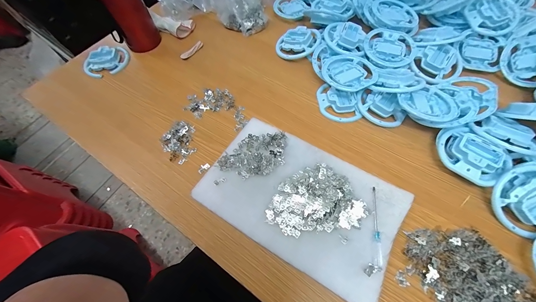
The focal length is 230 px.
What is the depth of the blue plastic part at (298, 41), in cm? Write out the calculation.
Endpoints: (275, 51), (320, 33)
Physical span ≈ 11.2 cm
Span in the image = √((320 - 275)² + (51 - 33)²) = 48 px
Depth = focal length × physical span / span in the image = 230 × 11.2 / 48 = 53.7 cm
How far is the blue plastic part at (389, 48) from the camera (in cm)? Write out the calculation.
Endpoints: (363, 47), (415, 47)
Physical span ≈ 11.3 cm
Span in the image = 415 - 363 = 52 px
Depth = focal length × physical span / span in the image = 230 × 11.3 / 52 = 50.0 cm
